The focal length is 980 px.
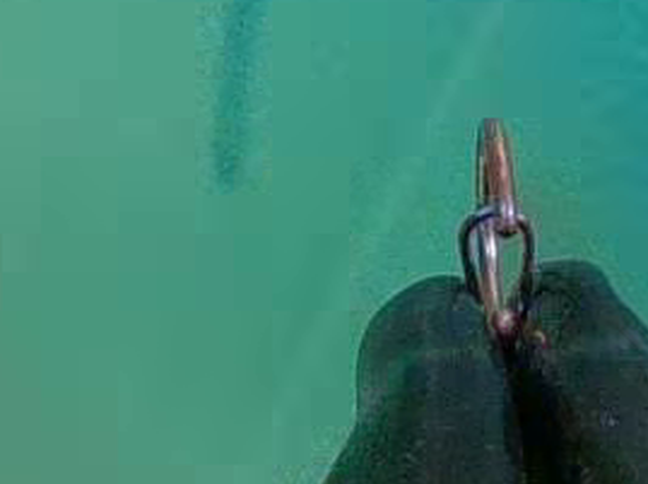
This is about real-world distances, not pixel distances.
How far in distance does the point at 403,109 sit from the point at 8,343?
87mm

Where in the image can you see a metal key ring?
(497,222)

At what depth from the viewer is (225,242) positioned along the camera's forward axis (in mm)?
150

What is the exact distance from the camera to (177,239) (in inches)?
6.06

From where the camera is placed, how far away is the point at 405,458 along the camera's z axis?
6.8 centimetres

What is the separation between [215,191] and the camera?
148mm

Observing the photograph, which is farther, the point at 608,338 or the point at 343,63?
the point at 343,63

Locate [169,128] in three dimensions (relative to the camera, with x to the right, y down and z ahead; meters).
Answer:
(-0.023, -0.017, 0.150)

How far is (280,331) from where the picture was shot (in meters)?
0.15

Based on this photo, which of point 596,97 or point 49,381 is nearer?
point 596,97

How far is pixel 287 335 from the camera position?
0.485 feet

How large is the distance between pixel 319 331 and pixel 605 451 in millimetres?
80

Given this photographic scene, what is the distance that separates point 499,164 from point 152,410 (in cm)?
7.7

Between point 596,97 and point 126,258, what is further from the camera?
point 126,258

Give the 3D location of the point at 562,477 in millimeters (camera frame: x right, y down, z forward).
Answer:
(17, 17, 69)

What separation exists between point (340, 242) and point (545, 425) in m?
0.07

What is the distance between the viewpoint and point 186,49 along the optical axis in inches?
5.74

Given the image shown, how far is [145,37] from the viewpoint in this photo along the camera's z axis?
0.487ft
